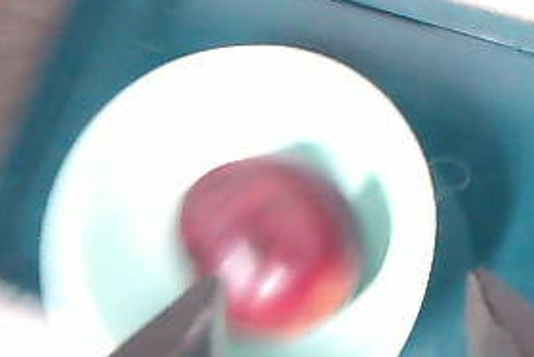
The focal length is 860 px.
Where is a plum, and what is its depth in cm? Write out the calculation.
Pixel: (264, 224)
Endpoints: (227, 163), (322, 319)
Size in pixels = √((322 − 227)² + (319 − 163)²) = 183 px
True size ≈ 5.6 cm
Depth = focal length × true size ÷ size in pixels = 860 × 5.6 ÷ 183 = 26.3 cm
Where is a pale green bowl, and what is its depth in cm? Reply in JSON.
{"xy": [218, 107], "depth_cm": 29.9}
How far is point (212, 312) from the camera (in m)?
0.111
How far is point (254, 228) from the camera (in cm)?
25.5
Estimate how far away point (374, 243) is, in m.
0.288
